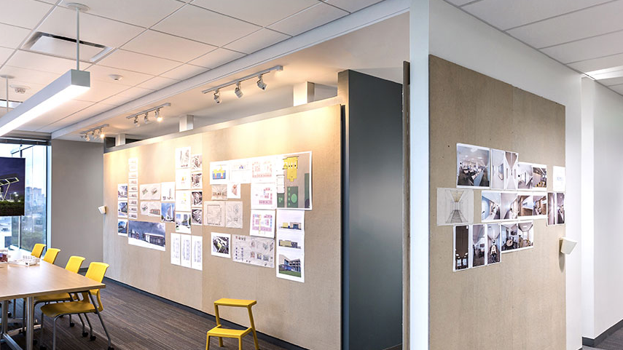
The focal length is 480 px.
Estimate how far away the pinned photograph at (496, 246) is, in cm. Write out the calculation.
Edge pixels: (496, 223), (495, 262)
True size ≈ 27.9 cm
Apparent size = sqrt((496 - 495)^2 + (262 - 223)^2) = 39 px
Depth = focal length * true size / apparent size = 480 * 27.9 / 39 = 343.4 cm
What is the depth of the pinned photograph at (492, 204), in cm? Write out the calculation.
Edge pixels: (490, 191), (490, 221)
True size ≈ 21.8 cm
Apparent size = 221 - 191 = 30 px
Depth = focal length * true size / apparent size = 480 * 21.8 / 30 = 348.8 cm
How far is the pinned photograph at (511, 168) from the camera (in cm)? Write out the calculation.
Edge pixels: (511, 151), (511, 189)
True size ≈ 27.9 cm
Apparent size = 189 - 151 = 38 px
Depth = focal length * true size / apparent size = 480 * 27.9 / 38 = 352.4 cm
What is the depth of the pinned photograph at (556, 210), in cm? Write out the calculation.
Edge pixels: (556, 192), (555, 224)
True size ≈ 28.2 cm
Apparent size = sqrt((556 - 555)^2 + (224 - 192)^2) = 32 px
Depth = focal length * true size / apparent size = 480 * 28.2 / 32 = 423.0 cm
